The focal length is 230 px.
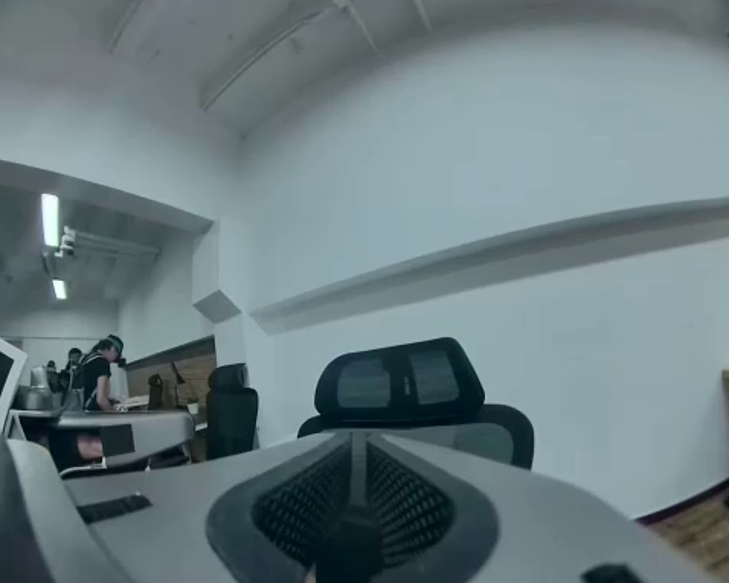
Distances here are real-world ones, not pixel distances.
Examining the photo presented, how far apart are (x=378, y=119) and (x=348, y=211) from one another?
54.2cm

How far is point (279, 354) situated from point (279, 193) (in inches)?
38.52

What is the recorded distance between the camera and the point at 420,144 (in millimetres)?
954

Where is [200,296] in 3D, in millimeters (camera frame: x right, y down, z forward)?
(-1057, 9, 1299)

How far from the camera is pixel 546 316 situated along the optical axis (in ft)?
2.446

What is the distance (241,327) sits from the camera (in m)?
1.270

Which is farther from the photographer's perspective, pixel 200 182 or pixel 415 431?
pixel 200 182

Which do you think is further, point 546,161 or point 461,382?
point 546,161

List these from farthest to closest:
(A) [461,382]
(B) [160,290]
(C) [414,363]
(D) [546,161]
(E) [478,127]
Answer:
(B) [160,290] > (E) [478,127] > (D) [546,161] > (C) [414,363] > (A) [461,382]

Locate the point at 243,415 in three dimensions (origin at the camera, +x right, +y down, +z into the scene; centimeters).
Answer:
(-65.6, 65.5, 103.1)

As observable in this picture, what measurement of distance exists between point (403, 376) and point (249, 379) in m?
1.071

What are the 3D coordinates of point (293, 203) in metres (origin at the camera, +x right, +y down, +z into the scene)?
(-0.392, -0.498, 1.240)

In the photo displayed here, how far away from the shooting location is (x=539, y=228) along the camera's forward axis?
710 millimetres

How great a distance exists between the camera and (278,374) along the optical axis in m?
1.282

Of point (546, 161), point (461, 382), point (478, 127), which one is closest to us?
point (461, 382)

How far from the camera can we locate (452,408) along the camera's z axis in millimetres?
379

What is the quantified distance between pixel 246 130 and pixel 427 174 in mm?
1683

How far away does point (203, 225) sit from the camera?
53.41 inches

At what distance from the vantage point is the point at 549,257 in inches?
30.46

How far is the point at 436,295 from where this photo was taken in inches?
37.55

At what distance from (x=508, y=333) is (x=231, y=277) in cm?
146.9

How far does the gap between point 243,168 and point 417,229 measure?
1504mm

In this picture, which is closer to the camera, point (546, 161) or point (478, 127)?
point (546, 161)
